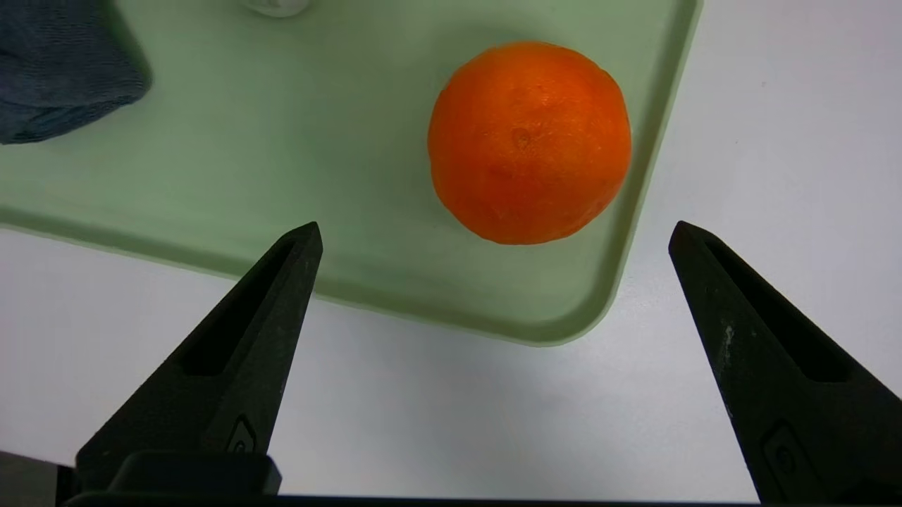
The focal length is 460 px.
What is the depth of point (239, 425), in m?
0.07
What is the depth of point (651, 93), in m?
0.20
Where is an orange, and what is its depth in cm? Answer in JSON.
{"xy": [529, 141], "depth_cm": 13.9}
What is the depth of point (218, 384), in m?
0.07
